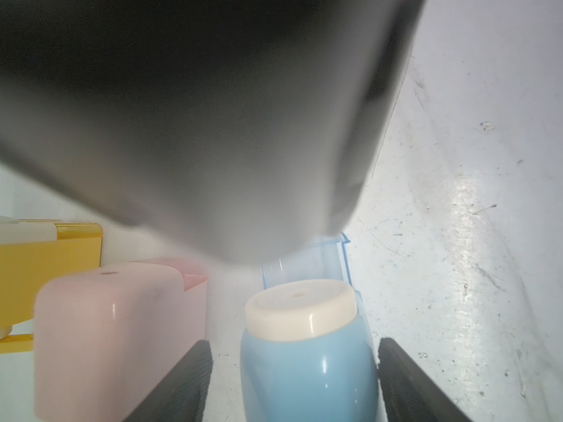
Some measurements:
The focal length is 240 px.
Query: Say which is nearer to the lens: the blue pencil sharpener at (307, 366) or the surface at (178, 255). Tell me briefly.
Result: Closer: the blue pencil sharpener at (307, 366)
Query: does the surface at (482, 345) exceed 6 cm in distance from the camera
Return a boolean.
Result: True
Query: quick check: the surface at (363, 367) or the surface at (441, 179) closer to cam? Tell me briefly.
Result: the surface at (363, 367)
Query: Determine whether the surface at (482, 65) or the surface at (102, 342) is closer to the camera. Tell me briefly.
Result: The surface at (102, 342).
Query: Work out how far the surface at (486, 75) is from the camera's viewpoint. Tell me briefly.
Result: 13.8 cm, roughly.
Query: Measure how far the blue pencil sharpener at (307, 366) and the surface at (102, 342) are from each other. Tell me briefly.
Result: 9.2 cm or so.
